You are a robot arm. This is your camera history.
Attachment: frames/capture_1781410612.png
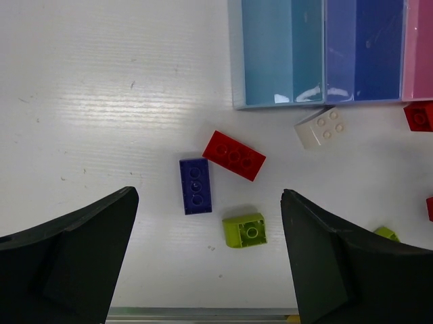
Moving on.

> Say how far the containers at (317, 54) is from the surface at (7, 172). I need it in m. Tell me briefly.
0.343 m or so.
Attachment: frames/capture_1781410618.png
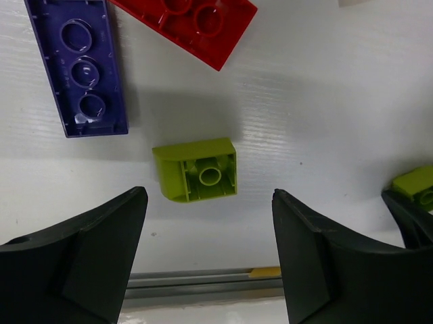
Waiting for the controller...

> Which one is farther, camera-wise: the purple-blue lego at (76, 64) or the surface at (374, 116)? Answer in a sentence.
The surface at (374, 116) is the farther one.
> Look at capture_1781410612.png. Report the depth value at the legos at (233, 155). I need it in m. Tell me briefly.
About 0.290 m.
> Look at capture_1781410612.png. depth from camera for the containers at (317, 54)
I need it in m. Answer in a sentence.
I'd say 0.238 m.
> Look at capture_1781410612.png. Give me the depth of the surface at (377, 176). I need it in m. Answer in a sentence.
It's roughly 0.330 m from the lens.
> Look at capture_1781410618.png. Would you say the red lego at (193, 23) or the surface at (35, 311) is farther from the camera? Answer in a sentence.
The red lego at (193, 23) lies farther out.
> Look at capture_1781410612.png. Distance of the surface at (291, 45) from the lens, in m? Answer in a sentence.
The camera is 0.292 m from the surface at (291, 45).
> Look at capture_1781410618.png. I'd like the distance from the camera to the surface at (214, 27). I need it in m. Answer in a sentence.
It's about 0.116 m away.
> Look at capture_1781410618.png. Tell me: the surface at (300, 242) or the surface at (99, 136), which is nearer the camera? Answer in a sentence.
Pretty sure it's the surface at (300, 242).
